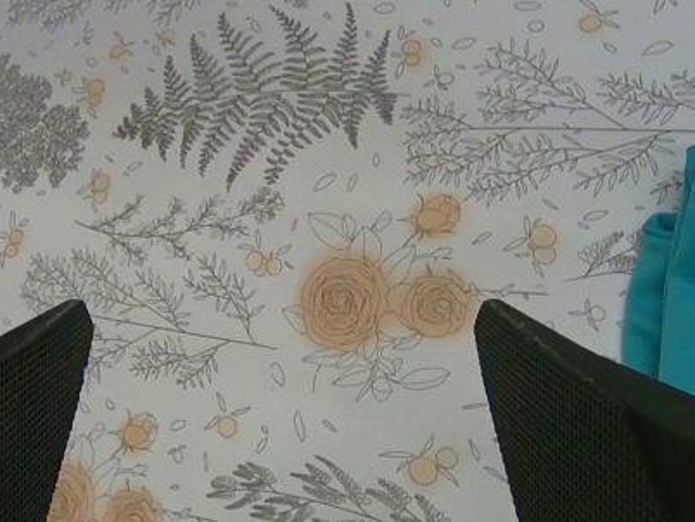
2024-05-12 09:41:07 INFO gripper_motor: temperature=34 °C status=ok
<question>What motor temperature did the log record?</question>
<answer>The log recorded a gripper motor temperature of 34 °C.</answer>
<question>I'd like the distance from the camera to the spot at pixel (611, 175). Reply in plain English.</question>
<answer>The camera is 0.283 metres from the spot at pixel (611, 175).</answer>
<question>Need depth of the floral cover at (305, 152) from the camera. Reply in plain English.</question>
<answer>0.325 metres.</answer>
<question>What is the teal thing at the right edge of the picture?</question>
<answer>A piece of folded fabric</answer>
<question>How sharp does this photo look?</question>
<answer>Slightly soft and grainy</answer>
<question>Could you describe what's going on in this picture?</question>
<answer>A pale surface printed with grey ferns, leafy sprigs and orange flowers fills most of the view. Two dark, textured gripper fingers reach in from the lower left and lower right, with nothing held between them. Part of a teal cloth shows at the right edge.</answer>
